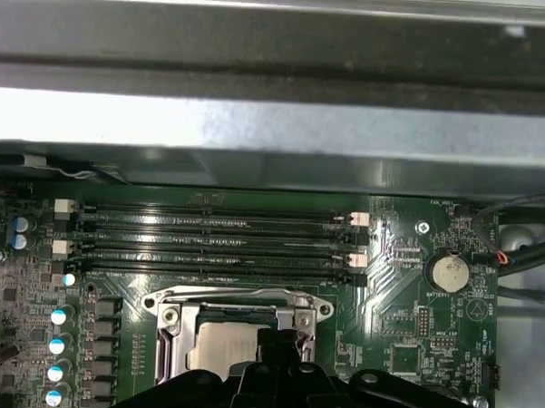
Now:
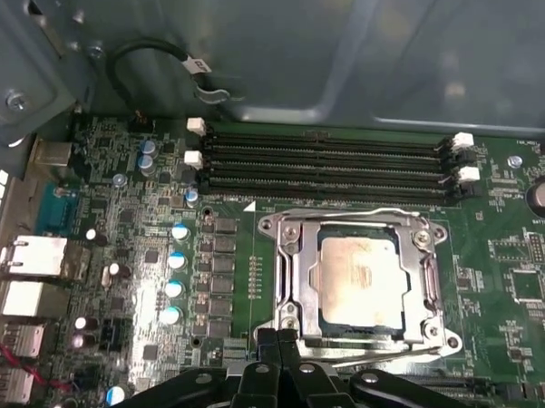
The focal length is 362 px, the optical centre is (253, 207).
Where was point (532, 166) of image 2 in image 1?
[441, 231]
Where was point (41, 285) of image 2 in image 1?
out of view
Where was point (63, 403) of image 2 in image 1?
out of view
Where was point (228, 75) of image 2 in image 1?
[86, 162]
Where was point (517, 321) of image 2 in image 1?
hidden
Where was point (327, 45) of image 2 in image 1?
[175, 159]
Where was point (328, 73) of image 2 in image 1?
[194, 167]
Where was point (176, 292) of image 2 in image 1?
[58, 377]
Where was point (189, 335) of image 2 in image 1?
out of view
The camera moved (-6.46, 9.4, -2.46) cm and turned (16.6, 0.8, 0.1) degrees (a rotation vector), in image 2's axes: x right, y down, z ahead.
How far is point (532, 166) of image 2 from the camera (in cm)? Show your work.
Same point in image 1: (441, 231)
Lens distortion: small
With the camera's turn undone = (441, 231) rotated by (-16.6, -0.8, -0.1) degrees = (447, 341)
Shift in y = 341 − 166 = 175 px
Pixels from centre = 341 − 207 = 134 px
Depth = (focal length × move down − pixels from centre × move ahead) / shift = (362 × 9.4 − 134 × (-2.46)) / 175 = (3402.8 − (-329.64)) / 175 = 3732.44 / 175 = 21.3 cm
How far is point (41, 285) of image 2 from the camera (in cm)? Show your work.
Same point in image 1: out of view, so can't triangulate
Estimated depth ≈ 15.2 cm
